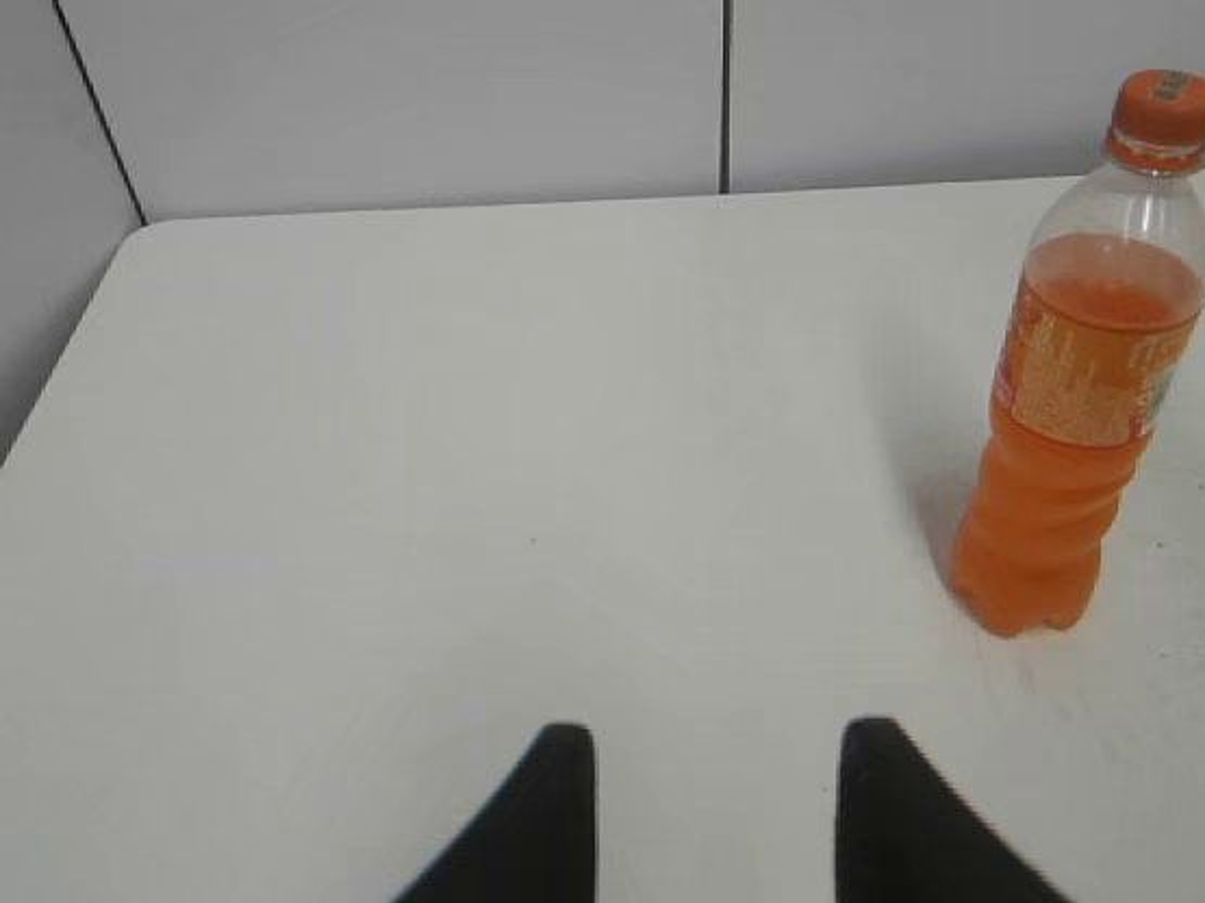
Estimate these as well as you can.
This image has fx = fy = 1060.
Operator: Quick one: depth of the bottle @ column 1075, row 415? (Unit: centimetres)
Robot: 38
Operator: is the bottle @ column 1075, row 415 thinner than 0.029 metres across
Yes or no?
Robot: no
